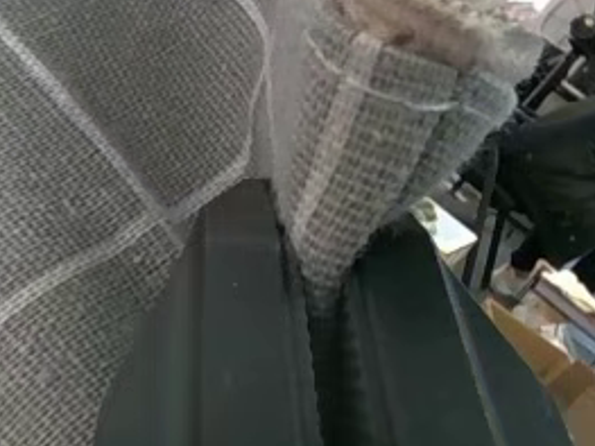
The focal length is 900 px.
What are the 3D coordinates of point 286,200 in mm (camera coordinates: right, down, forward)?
(-1, -2, 78)

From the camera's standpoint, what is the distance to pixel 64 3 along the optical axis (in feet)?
0.389

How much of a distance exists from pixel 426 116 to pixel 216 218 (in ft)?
0.068

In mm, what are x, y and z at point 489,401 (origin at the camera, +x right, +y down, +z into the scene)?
(13, 13, 66)

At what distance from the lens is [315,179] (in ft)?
0.241

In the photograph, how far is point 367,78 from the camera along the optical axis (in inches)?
2.71

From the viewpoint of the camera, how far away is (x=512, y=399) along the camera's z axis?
68 millimetres

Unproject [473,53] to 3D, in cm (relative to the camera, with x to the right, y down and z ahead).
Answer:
(1.3, -1.3, 6.8)

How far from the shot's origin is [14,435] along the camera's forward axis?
0.091 metres

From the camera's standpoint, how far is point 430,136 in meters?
0.071

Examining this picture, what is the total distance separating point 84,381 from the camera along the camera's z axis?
9.4 centimetres

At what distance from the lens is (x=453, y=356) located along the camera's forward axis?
0.221 feet

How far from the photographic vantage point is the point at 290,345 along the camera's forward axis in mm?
65

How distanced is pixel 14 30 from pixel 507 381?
80 millimetres
